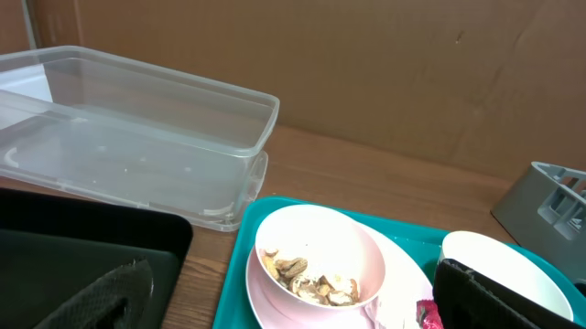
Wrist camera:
Which is at less depth: point (84, 64) or point (349, 149)? Format: JSON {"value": "point (84, 64)"}
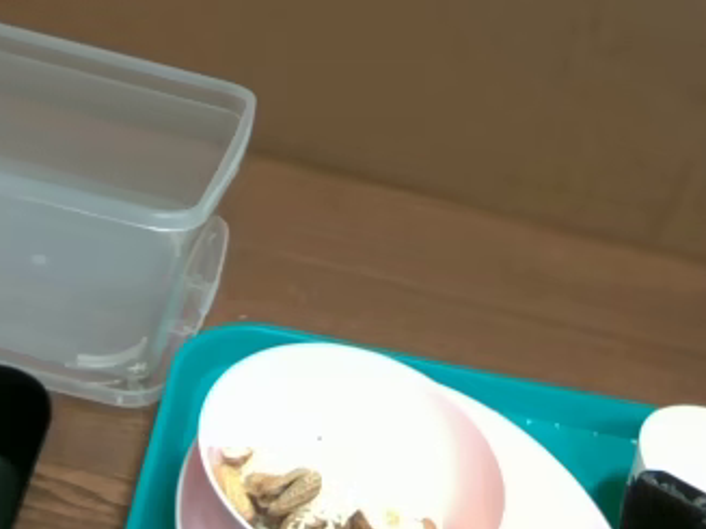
Which is at less depth: point (132, 249) or point (415, 344)? Format: JSON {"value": "point (132, 249)"}
